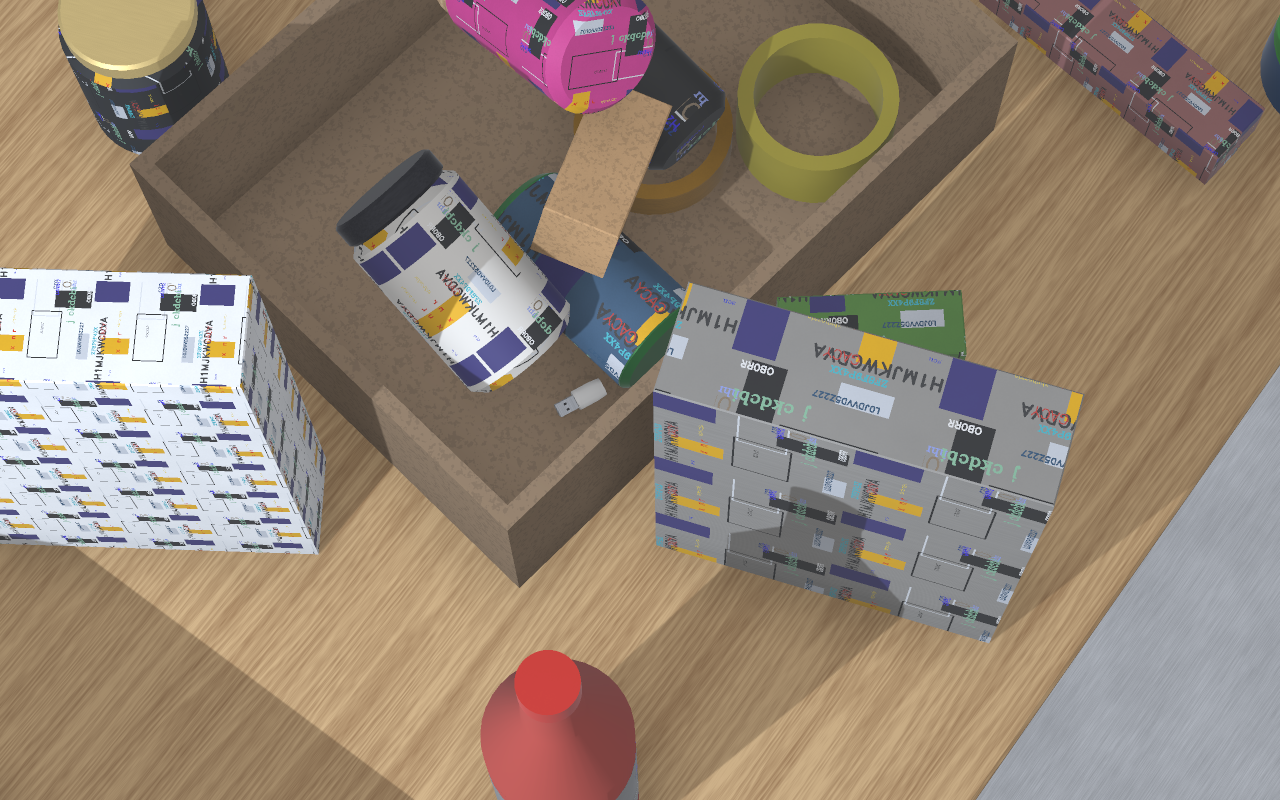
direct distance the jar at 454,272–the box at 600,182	0.1 metres
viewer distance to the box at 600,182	1.5 metres
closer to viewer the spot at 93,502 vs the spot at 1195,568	the spot at 93,502
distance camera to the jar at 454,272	1.5 metres
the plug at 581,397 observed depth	1.6 metres
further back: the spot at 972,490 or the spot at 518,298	the spot at 518,298
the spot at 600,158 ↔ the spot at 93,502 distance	0.3 metres
